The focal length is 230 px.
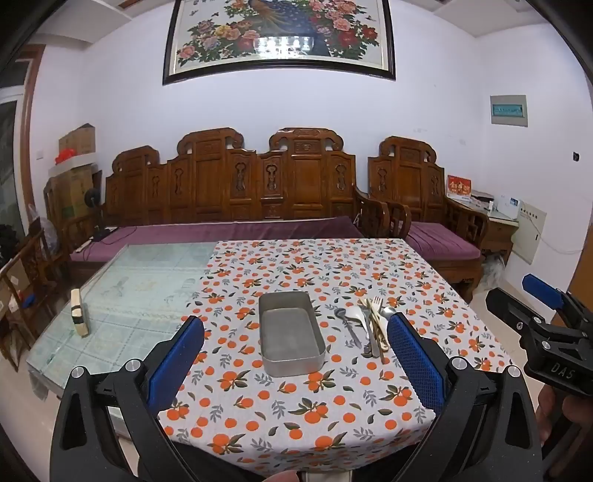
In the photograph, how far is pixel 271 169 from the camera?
4.962ft

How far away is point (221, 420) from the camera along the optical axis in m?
0.295

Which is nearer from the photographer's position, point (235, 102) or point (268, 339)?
point (268, 339)

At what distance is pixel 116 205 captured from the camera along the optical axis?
1482mm

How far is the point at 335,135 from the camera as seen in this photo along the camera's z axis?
1.451 metres

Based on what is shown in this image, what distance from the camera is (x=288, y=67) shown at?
123.7 cm

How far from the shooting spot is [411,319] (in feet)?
1.725

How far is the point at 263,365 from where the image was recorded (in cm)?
41.6

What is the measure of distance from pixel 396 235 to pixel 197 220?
134.2 cm

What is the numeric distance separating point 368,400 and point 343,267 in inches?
19.24

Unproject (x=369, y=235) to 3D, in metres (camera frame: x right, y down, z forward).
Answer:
(0.419, -0.093, 1.251)

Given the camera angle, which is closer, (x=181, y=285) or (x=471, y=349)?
(x=471, y=349)

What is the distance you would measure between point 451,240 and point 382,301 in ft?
3.278

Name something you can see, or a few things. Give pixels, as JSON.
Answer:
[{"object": "framed painting", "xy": [278, 37]}]

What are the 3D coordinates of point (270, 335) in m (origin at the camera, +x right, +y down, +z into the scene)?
(-0.058, 0.188, 0.492)

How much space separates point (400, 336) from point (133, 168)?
80.97 inches

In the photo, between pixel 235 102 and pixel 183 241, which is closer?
pixel 183 241

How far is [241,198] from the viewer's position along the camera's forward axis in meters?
1.539
